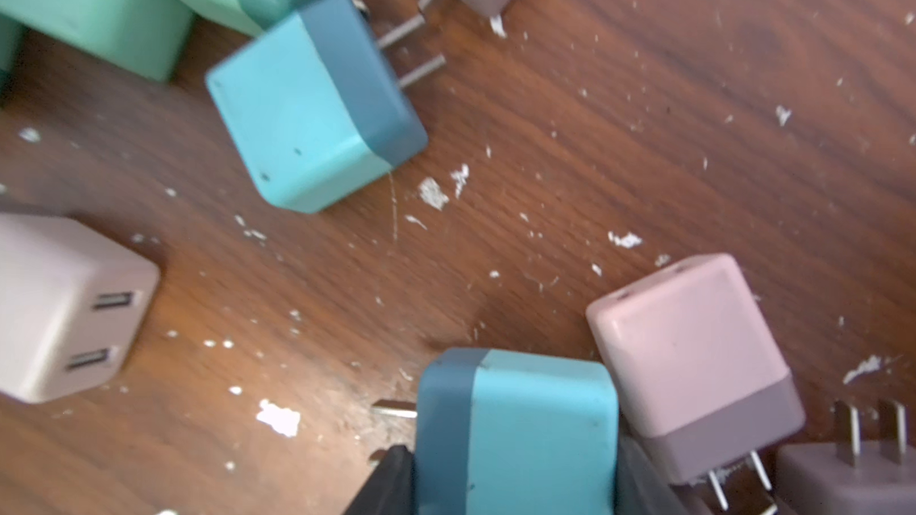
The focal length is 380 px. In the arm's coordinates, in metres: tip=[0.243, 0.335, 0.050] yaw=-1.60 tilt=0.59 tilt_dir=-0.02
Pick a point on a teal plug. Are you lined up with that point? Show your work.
Teal plug: pixel (541, 436)
Going straight down, the gripper lands at: (498, 466)
Offset right in the picture ≈ 0.011 m
Offset up in the picture ≈ 0.007 m
Picture right, in the arm's axes = (cos(yaw), sin(yaw)) = (cos(-1.60), sin(-1.60)) = (-0.029, -1.000)
Picture up, in the arm's axes = (-sin(yaw), cos(yaw)) = (1.000, -0.029)
Move = offset right · picture right + offset up · picture up = 0.011 · (-0.029, -1.000) + 0.007 · (1.000, -0.029) = (0.007, -0.011) m
Target = tip + move = (0.243, 0.335) + (0.007, -0.011) = (0.250, 0.324) m
Distance to move = √(0.007² + (-0.011)²) = 0.013 m
Lined up (within 0.02 m)? 0.013 < 0.02, so yes
